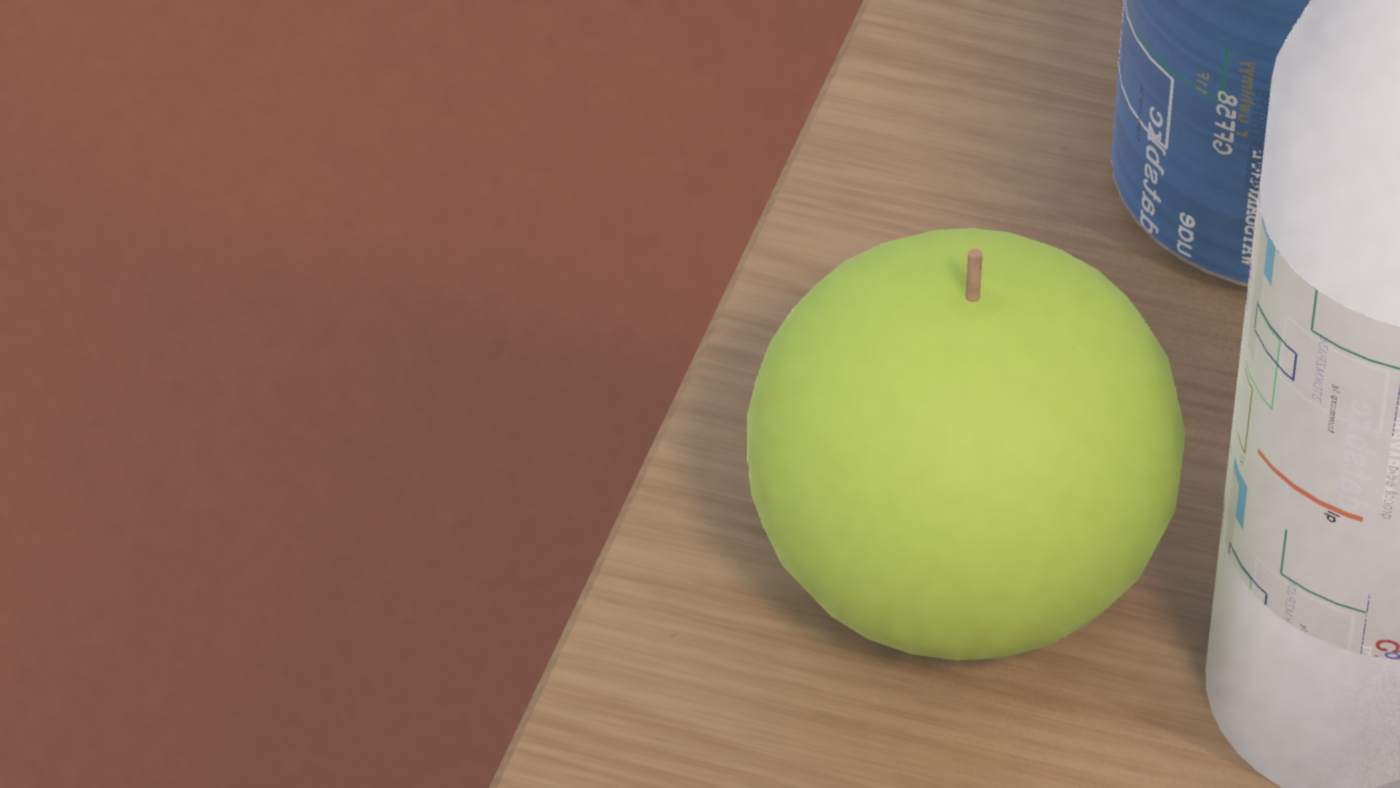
Of the spot at pixel (441, 128) and the spot at pixel (696, 458), which sits deeper in the scene? the spot at pixel (441, 128)
How far off is the spot at pixel (301, 225) from whoever took this picture, in metres? roughly 2.066 metres
Estimate how far from the lens the spot at pixel (997, 341) is. I need it in metres. roughly 0.790 metres
Compute the depth of the spot at pixel (1286, 551) in camera coordinates. I need it in metres. roughly 0.774 metres
Give an estimate of the distance between the spot at pixel (1220, 448) and the spot at pixel (696, 458). I need it in metres. roughly 0.097 metres
Find the depth of the spot at pixel (865, 457). I need it in metres. roughly 0.788 metres
